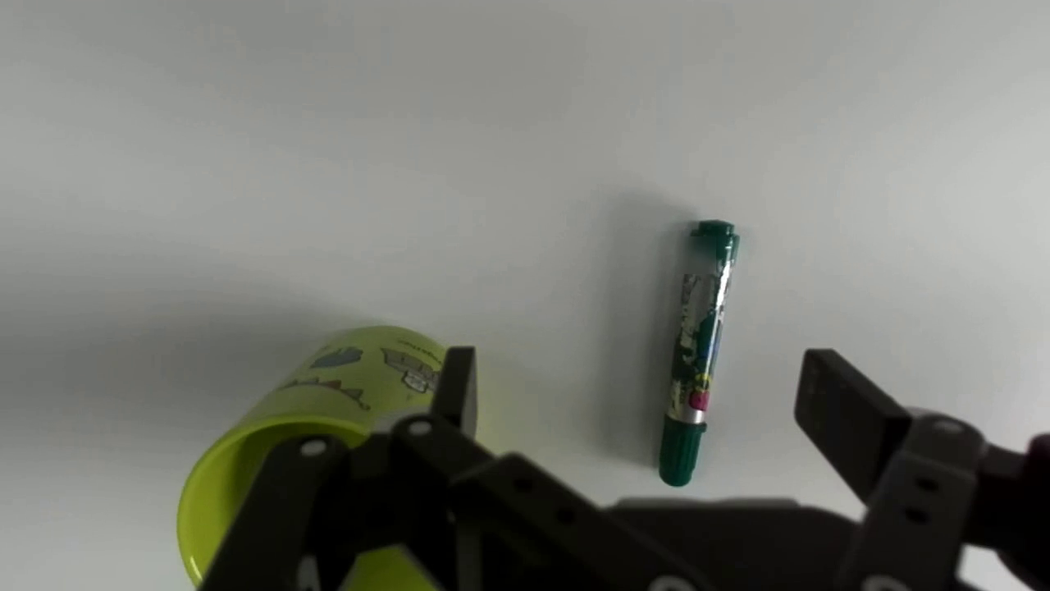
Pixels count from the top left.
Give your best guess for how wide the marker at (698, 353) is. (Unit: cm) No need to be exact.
2 centimeters
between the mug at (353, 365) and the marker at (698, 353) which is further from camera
The marker
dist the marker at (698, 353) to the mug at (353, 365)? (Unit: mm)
140 millimeters
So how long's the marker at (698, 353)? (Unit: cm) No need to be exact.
12 centimeters
